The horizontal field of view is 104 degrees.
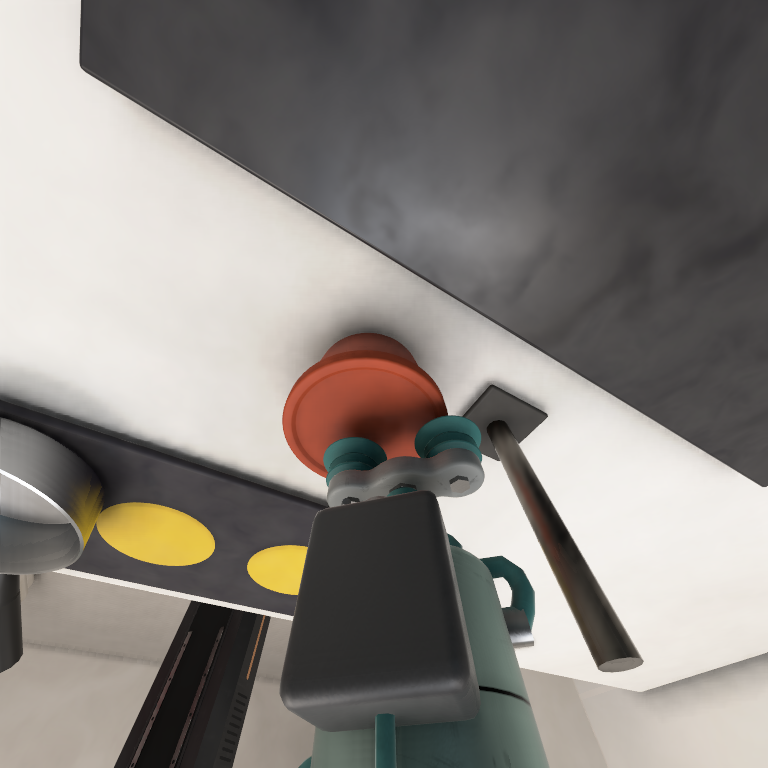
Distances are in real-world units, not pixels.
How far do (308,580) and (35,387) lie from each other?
0.277 m

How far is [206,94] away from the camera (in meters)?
0.116

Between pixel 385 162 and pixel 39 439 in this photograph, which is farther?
pixel 39 439

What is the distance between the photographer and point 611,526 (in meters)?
0.311

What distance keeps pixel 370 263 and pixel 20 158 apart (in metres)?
0.174

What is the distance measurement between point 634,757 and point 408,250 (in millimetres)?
1077

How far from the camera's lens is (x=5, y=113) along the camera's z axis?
13.4 centimetres

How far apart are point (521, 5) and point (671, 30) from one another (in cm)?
5.7

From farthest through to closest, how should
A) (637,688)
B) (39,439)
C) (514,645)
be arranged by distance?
(637,688) > (39,439) > (514,645)

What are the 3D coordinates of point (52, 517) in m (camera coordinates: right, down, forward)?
(-0.290, 0.117, 0.260)

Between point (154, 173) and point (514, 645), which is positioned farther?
point (154, 173)

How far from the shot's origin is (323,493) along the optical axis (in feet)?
0.903

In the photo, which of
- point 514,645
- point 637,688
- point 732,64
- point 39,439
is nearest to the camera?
point 514,645

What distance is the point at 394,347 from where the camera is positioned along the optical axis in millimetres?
175

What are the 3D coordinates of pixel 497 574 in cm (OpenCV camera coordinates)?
(3.6, 6.0, 9.3)

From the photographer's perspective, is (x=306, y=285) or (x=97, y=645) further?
(x=97, y=645)

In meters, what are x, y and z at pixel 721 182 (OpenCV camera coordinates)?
(0.153, -0.091, 0.135)

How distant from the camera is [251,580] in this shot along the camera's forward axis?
1.091ft

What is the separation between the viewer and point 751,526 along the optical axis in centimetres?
31.5

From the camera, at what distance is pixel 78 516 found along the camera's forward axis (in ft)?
0.696

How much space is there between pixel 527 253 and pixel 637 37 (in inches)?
3.04

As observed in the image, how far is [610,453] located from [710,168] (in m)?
0.204

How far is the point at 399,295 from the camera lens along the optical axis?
181 mm
